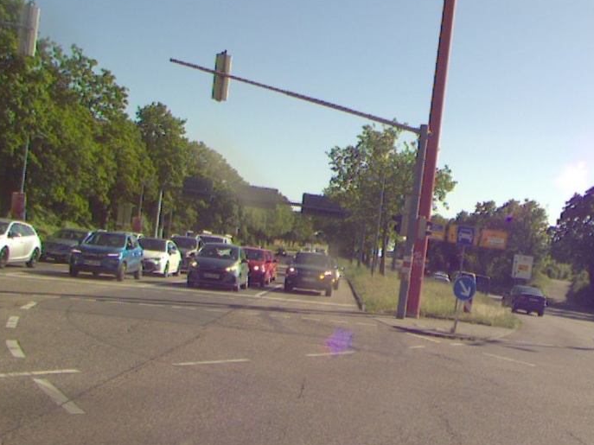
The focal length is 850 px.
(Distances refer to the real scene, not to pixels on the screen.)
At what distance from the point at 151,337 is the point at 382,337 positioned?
5979 mm

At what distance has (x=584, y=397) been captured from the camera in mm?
11738

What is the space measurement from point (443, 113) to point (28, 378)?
18748mm

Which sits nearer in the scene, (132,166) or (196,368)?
(196,368)

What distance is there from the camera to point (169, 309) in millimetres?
18817

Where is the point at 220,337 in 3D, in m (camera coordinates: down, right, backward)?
(1.86, -1.24, -14.53)

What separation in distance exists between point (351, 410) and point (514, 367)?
7.30m

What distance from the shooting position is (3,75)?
44.0 metres

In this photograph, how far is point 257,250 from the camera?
42010mm

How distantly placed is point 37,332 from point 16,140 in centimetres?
4160

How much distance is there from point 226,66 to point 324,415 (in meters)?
15.5

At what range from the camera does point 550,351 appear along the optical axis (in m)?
20.0

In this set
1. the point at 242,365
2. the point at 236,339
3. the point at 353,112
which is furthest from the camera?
the point at 353,112

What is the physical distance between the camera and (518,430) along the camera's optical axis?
8.45 meters

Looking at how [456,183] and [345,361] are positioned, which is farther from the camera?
[456,183]

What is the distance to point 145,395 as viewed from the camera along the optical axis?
27.3 ft

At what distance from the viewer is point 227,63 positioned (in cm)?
2258

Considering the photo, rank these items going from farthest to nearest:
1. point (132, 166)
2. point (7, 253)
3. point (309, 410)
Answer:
point (132, 166) > point (7, 253) > point (309, 410)

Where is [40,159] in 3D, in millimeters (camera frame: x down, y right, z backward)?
(-3423, -14650, -52961)

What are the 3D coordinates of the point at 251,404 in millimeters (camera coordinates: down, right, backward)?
(1714, -429, -8370)

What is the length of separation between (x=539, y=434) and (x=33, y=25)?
55.1 ft

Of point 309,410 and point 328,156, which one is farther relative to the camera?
point 328,156

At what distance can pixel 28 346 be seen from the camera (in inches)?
438
